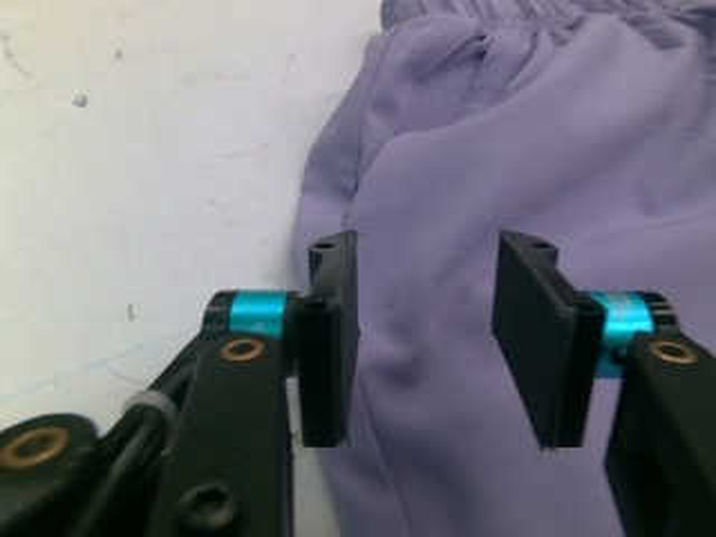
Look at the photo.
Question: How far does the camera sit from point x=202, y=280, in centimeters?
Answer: about 14.3 centimeters

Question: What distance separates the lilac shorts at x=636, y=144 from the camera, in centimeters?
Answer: about 16.8 centimeters

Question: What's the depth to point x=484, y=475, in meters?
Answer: about 0.112 meters

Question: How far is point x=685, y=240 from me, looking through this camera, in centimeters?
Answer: about 14.9 centimeters

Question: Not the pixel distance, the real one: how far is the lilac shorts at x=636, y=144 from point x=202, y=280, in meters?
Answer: about 0.155 meters

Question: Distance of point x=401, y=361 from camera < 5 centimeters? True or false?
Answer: false

